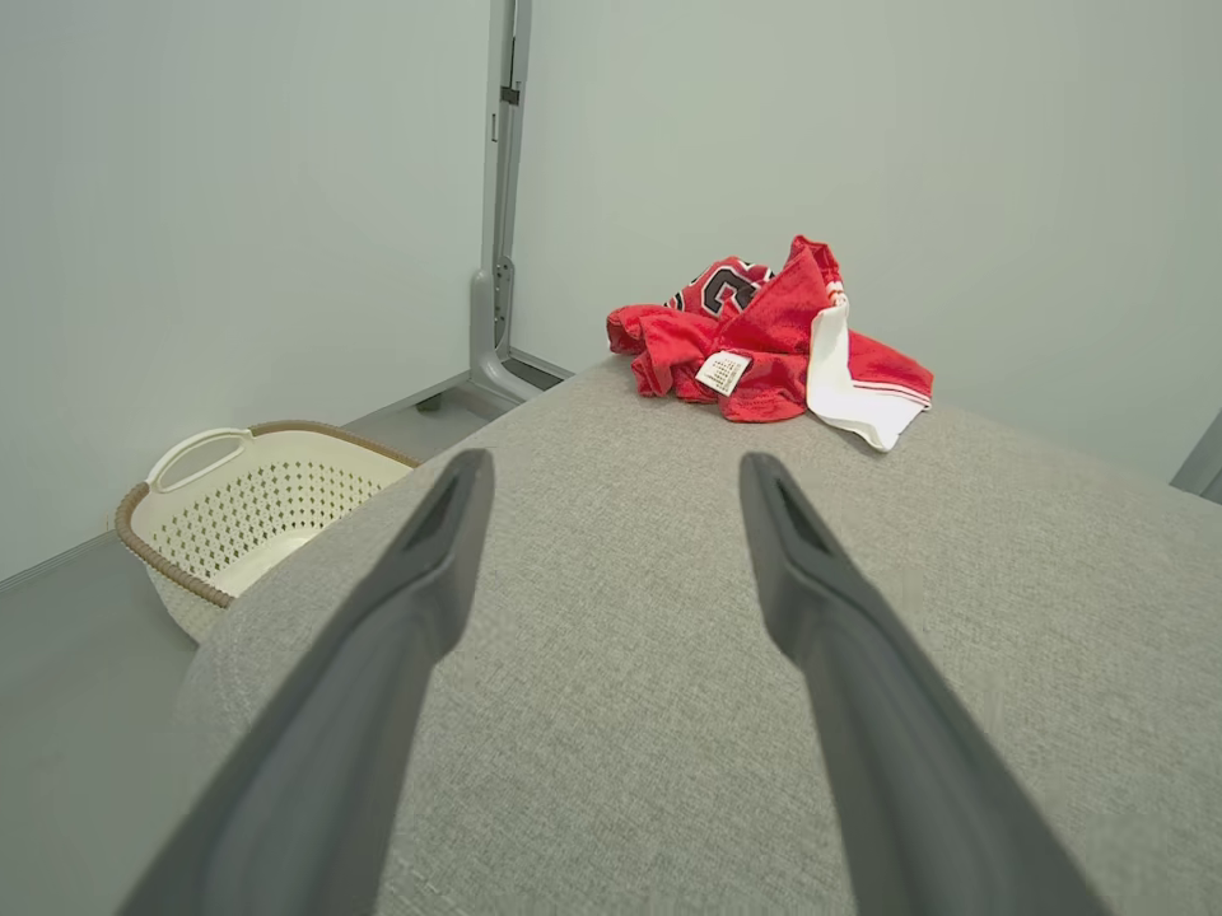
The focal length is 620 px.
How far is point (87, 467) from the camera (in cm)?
56.7
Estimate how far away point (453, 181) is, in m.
0.83
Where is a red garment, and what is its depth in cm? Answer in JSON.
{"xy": [741, 309], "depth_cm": 44.9}
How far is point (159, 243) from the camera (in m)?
0.55
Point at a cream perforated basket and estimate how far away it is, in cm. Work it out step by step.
Position in the image: (215, 526)
Edges: (149, 575), (330, 426)
Size in the image = √((330 - 149)² + (575 - 426)²) = 234 px
Real size ≈ 24.2 cm
Depth = focal length · real size / size in the image = 620 · 24.2 / 234 = 64.1 cm
